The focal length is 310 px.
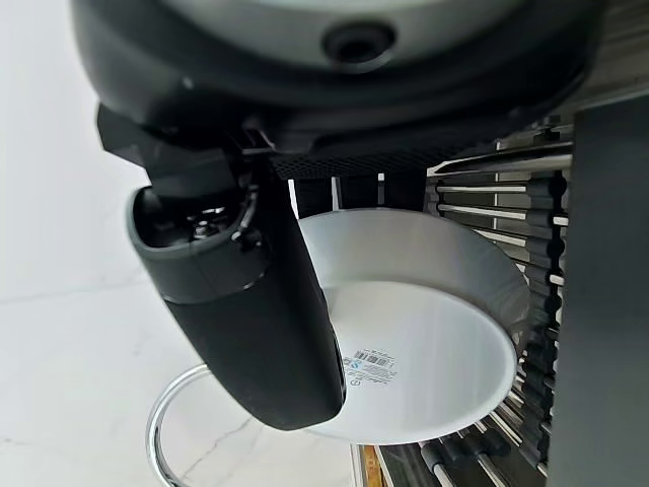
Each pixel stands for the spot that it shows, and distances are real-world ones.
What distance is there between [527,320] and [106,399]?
0.646m

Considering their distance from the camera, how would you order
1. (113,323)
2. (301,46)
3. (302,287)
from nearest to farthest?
(301,46) → (302,287) → (113,323)

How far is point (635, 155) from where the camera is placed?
0.078 metres

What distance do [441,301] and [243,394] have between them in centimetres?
6.9

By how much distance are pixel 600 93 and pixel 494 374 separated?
3.95 inches

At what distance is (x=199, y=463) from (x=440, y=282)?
2.235 feet

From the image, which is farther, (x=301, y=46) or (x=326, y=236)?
(x=326, y=236)

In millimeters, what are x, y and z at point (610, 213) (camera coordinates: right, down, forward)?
(59, -8, 62)

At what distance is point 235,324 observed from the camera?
0.064 meters

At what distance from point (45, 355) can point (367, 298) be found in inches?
24.52

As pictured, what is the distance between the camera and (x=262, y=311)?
0.205ft

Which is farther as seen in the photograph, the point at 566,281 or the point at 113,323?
the point at 113,323

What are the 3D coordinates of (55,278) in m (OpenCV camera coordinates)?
(-0.403, 0.037, 0.461)

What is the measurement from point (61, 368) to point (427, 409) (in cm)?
61.3

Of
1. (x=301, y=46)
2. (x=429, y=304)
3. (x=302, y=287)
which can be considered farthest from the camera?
(x=429, y=304)

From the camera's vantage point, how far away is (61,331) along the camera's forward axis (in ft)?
1.586

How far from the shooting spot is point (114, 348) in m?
0.504

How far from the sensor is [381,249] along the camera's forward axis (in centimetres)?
10.3

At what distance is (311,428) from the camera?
0.506 ft

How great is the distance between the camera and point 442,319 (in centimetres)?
10.8

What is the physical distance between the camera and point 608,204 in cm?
6.2

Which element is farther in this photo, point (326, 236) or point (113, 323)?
point (113, 323)

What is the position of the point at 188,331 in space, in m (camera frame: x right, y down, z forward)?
(-0.029, 0.016, 0.065)
